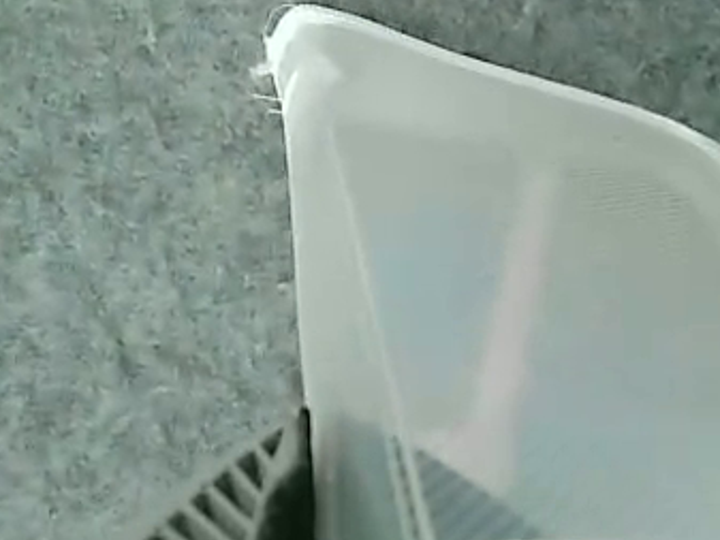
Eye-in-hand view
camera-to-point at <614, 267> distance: 0.25m
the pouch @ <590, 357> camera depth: 0.24m
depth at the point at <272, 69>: 0.25m
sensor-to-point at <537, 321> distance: 0.24m
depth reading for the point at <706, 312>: 0.25m
